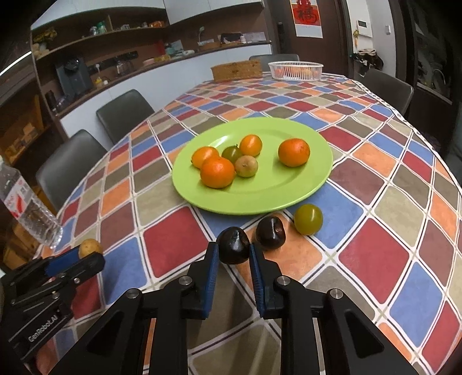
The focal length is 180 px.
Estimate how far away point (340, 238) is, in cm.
14.4
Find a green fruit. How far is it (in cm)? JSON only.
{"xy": [307, 219], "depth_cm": 14.5}
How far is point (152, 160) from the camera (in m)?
0.314
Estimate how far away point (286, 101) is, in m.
0.412
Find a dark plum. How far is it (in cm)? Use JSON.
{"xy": [232, 249], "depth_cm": 11.5}
